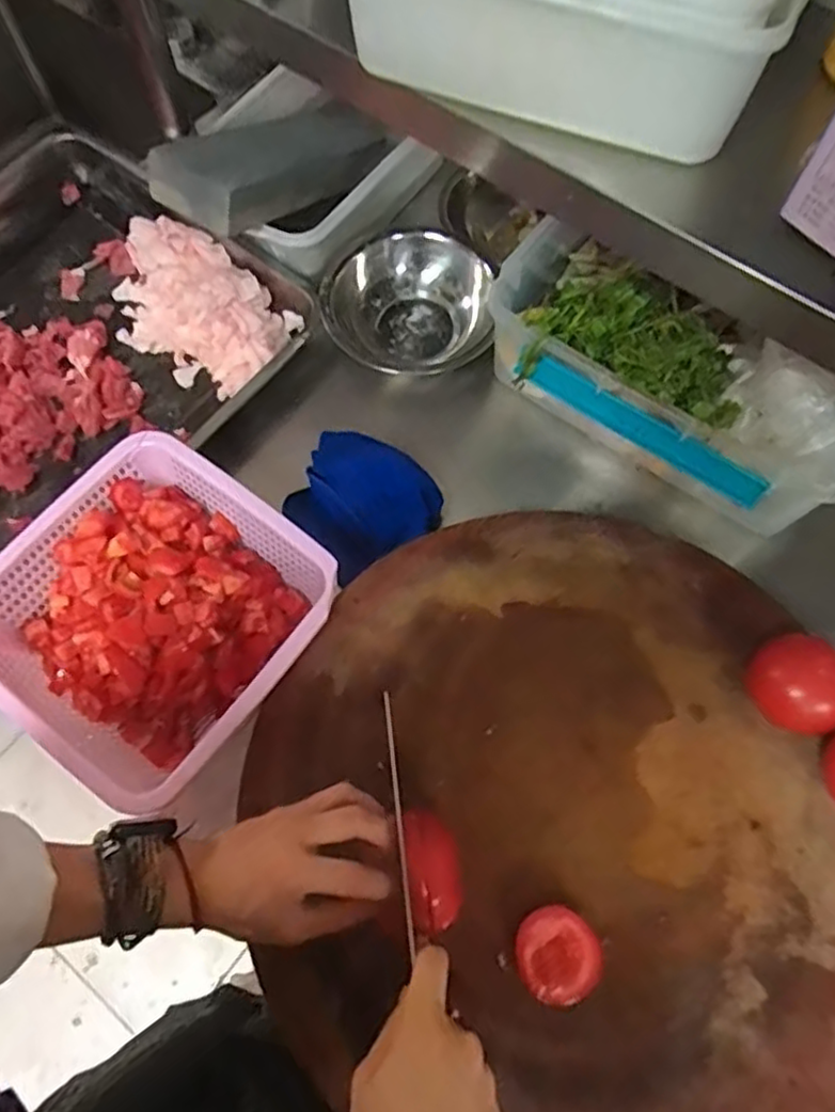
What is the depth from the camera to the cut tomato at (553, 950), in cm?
48.2
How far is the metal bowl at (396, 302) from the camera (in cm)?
76.4
